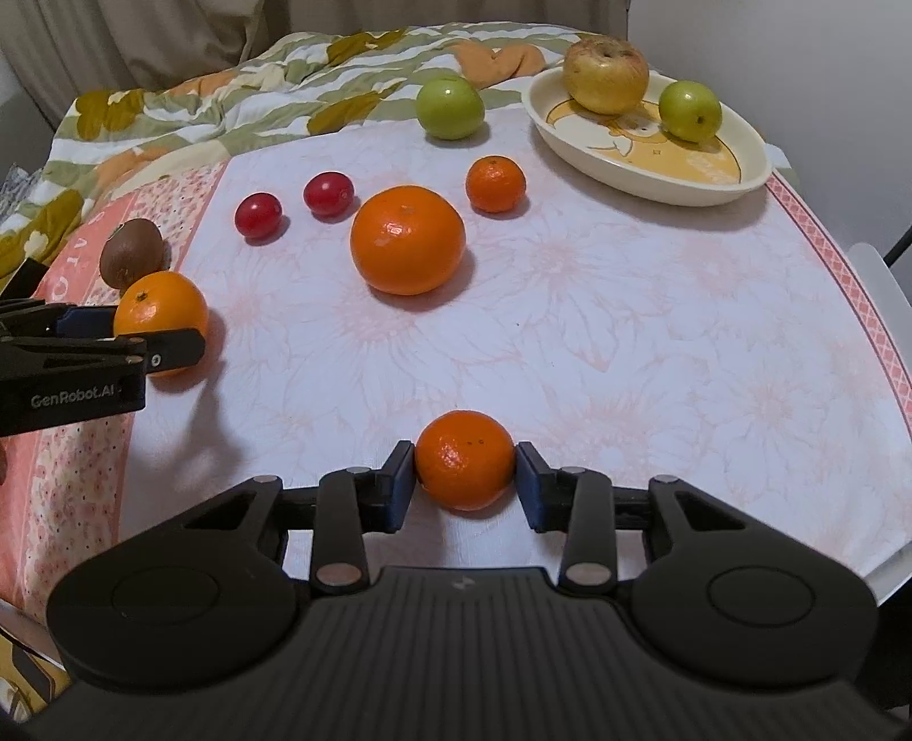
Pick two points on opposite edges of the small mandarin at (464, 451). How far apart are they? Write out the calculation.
Real size ≈ 3.4 cm
Edge pixels: (462, 511), (467, 410)
Size in the image = √((467 − 462)² + (511 − 410)²) = 101 px
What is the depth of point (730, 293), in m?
0.210
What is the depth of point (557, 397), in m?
0.185
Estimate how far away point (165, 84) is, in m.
0.924
